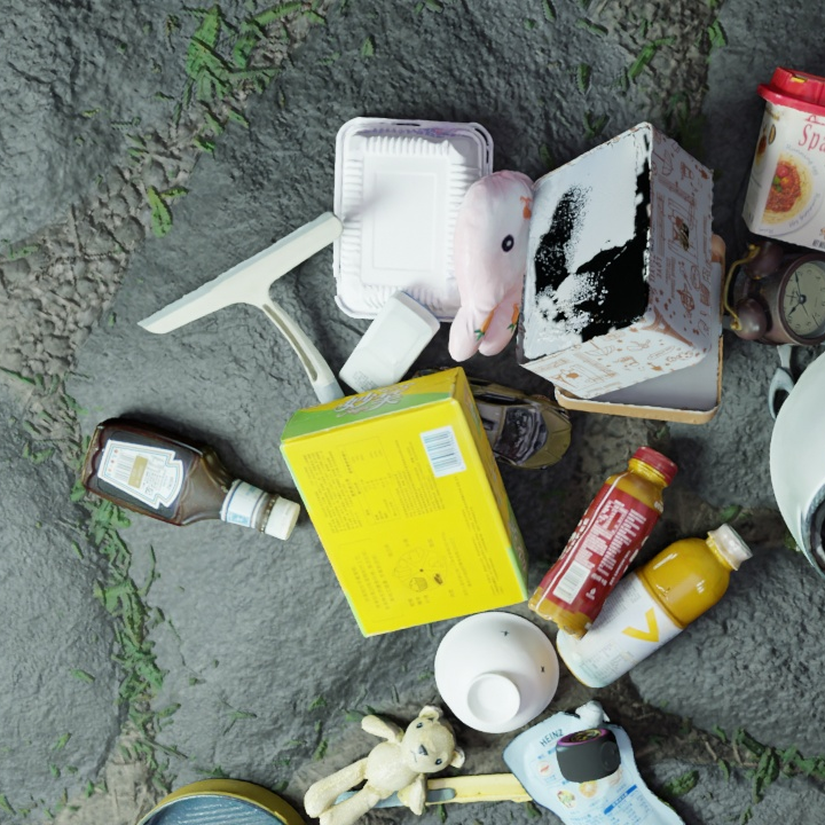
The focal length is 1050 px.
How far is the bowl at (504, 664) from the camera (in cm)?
96.8
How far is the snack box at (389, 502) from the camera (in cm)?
90.9
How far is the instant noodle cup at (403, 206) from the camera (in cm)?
89.8
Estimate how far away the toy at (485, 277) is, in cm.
87.5
